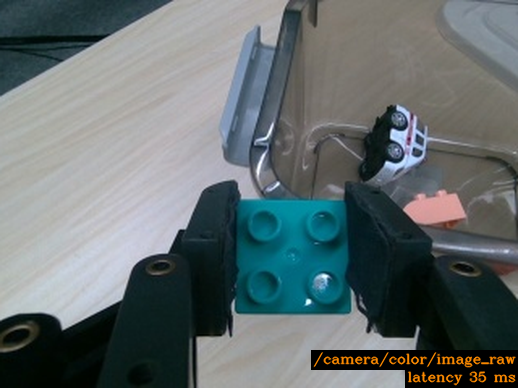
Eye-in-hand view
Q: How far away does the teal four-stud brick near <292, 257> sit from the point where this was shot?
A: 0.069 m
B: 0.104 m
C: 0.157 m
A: B
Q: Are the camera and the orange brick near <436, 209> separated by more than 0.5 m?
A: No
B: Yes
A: A
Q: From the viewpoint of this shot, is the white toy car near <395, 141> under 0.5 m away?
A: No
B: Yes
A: B
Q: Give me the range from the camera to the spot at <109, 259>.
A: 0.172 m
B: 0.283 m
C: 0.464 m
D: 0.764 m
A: B
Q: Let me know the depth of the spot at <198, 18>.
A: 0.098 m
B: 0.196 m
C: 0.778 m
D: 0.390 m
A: D
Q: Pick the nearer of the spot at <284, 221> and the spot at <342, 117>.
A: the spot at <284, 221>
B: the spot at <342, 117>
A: A
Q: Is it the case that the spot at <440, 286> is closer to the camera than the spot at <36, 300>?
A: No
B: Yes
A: B
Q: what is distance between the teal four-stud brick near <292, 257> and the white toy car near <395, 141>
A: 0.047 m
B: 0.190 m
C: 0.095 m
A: B
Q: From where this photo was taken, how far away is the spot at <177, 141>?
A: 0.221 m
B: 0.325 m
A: B
